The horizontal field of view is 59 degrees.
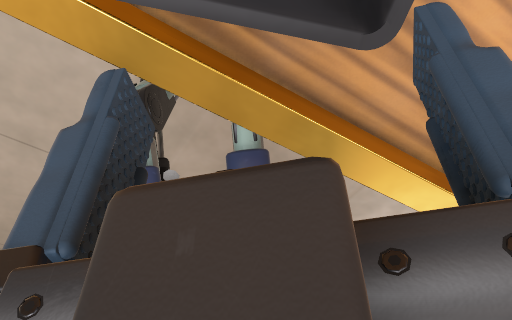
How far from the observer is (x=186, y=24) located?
305mm

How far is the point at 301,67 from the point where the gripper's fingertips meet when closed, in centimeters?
17.9

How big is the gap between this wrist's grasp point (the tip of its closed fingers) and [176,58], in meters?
0.155

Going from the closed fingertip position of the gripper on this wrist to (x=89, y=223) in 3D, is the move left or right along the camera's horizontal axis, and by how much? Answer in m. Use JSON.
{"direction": "left", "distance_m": 0.048}

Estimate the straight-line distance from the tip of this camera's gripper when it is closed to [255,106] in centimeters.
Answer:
16.6

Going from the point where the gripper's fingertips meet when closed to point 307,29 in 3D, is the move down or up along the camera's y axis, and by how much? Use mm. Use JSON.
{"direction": "up", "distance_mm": 31}

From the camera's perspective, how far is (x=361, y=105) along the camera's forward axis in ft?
1.155

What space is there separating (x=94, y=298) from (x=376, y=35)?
0.635 ft

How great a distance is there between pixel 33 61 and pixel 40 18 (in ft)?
3.428

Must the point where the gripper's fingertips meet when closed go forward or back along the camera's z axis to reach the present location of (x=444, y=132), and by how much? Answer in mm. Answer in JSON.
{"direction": "back", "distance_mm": 28}

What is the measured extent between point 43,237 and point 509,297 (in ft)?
0.302

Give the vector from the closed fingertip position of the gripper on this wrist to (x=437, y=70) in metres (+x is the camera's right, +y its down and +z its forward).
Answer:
(0.042, 0.007, -0.040)

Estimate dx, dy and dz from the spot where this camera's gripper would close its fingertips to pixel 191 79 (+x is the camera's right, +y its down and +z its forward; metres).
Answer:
(-0.049, -0.025, 0.150)

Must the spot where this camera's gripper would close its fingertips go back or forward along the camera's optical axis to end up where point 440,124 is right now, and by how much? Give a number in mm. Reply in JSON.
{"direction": "back", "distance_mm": 28}

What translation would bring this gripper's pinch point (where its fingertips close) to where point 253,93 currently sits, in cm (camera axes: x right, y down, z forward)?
(-0.7, -1.6, 15.8)

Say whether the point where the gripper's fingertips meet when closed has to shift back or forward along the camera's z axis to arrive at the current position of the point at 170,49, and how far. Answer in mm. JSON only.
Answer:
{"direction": "forward", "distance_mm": 134}

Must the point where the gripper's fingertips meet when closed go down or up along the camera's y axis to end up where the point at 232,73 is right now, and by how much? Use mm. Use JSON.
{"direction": "up", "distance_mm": 30}

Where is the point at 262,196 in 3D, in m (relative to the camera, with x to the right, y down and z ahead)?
(0.001, 0.004, 0.053)

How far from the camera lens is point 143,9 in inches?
11.70

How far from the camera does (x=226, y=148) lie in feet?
4.642
